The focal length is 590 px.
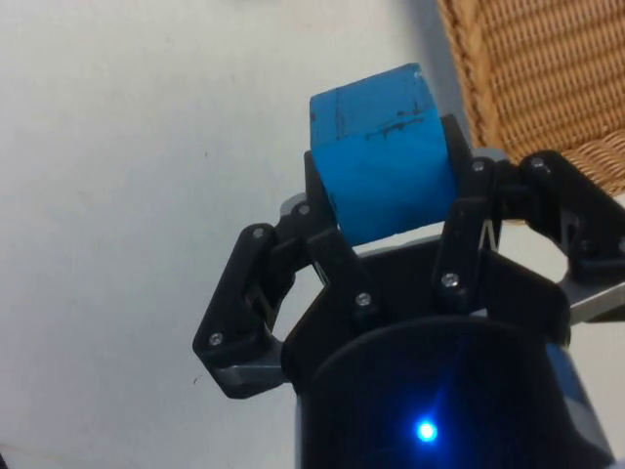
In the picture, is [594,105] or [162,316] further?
[162,316]

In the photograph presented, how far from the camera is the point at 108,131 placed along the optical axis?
19.72 inches

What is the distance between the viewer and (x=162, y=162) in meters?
0.516

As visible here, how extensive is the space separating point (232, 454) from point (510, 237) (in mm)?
386

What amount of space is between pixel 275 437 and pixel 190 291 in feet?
0.681

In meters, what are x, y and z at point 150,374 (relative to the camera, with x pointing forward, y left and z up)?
(0.619, 0.170, -0.135)

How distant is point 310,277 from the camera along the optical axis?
1.887 ft

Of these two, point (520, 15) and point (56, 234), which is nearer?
point (520, 15)

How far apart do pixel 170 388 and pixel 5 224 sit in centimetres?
23.0

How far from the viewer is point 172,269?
564mm

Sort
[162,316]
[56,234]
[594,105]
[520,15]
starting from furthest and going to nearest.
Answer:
[162,316], [56,234], [594,105], [520,15]

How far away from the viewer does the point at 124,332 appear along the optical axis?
59.3cm

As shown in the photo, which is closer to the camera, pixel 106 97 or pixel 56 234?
pixel 106 97

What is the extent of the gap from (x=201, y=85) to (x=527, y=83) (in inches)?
10.48

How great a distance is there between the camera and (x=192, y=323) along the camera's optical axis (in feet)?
1.949

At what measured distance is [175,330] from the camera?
0.596 m

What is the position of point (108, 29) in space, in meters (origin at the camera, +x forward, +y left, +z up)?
(0.465, 0.160, 0.167)

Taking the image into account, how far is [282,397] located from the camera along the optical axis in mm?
641

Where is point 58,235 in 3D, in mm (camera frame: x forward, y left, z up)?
(542, 232, 8)

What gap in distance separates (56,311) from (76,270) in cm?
5.2

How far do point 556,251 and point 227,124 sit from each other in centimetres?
33.5

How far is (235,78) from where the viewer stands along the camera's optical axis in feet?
1.596

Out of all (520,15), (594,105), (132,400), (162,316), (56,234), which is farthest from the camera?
(132,400)
